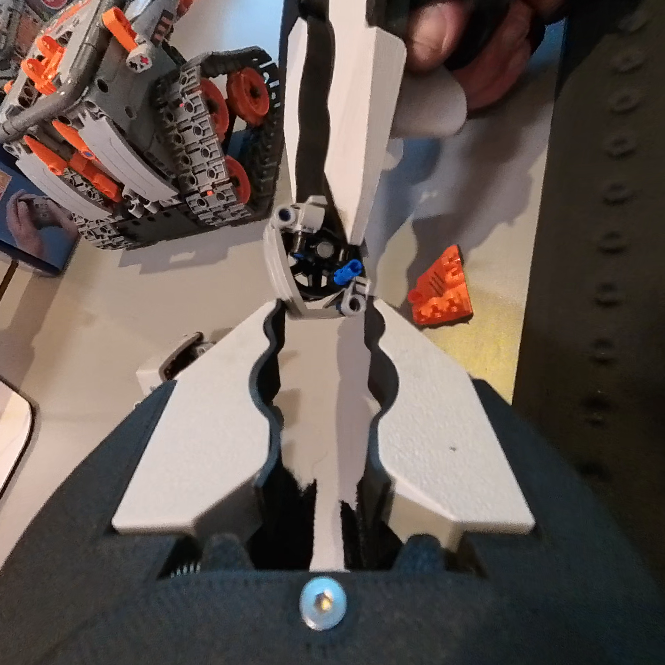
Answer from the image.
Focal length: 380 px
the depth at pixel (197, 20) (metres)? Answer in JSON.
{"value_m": 0.420}
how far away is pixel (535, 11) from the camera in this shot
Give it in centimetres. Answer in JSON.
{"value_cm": 17.8}
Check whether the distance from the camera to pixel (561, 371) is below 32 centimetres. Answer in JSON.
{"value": true}
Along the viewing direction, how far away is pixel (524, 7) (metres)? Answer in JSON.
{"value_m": 0.167}
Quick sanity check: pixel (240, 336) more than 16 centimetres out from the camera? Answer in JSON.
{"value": false}
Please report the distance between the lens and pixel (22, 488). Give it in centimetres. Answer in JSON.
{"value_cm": 27.5}
